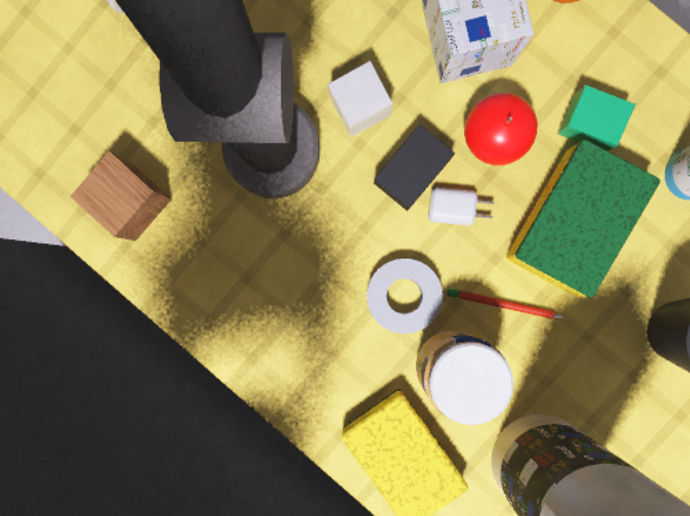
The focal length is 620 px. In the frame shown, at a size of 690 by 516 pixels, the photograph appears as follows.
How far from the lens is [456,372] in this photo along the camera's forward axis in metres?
0.467

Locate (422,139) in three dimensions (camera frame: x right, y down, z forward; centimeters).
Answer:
(6.6, -10.1, 55.0)

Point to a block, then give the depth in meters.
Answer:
[120,197], 0.531 meters

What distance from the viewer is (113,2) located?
21.02 inches

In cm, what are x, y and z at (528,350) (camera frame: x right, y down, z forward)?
(16.5, 8.5, 56.8)

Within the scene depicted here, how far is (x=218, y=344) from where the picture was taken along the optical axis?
576 mm

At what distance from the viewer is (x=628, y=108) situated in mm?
545

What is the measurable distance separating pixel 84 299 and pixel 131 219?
0.737m

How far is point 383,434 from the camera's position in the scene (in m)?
0.534

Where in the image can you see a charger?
(455,207)

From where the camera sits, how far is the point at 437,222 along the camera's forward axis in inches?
22.28

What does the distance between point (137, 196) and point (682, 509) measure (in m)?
0.451

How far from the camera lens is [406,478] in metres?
0.532

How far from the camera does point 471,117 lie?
0.538 meters

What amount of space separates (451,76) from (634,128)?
0.555 feet
